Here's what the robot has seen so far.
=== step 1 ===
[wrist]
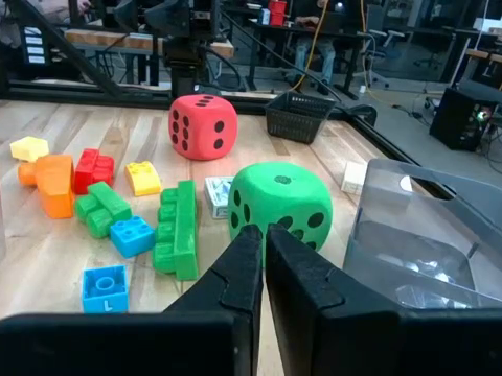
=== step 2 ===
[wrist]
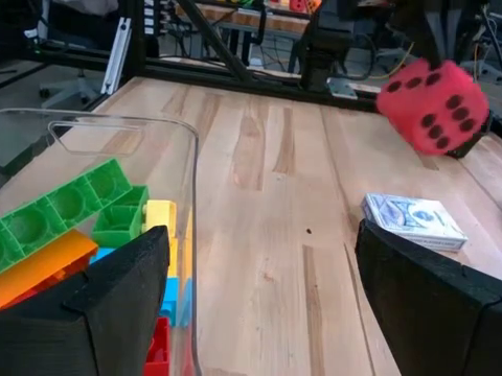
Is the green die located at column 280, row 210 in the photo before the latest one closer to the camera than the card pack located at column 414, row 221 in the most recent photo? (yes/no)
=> yes
